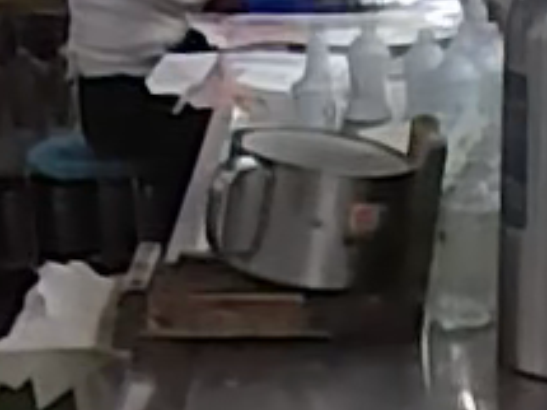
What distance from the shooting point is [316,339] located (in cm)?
106.9

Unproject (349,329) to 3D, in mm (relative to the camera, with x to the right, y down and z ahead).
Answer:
(55, 89, 1065)

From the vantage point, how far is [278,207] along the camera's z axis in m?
1.051

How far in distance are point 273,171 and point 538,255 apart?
0.197 m

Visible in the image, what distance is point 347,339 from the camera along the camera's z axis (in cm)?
105.9

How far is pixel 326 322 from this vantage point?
3.506ft

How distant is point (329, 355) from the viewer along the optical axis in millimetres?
1042

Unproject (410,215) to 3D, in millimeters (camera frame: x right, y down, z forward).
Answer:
(97, 8, 1050)

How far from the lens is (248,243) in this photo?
1.071 m

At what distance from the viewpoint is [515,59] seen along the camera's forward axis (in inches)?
36.85

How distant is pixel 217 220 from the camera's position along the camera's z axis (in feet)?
3.490

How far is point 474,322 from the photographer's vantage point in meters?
1.081

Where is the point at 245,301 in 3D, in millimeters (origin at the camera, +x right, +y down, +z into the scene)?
(-19, 68, 1073)
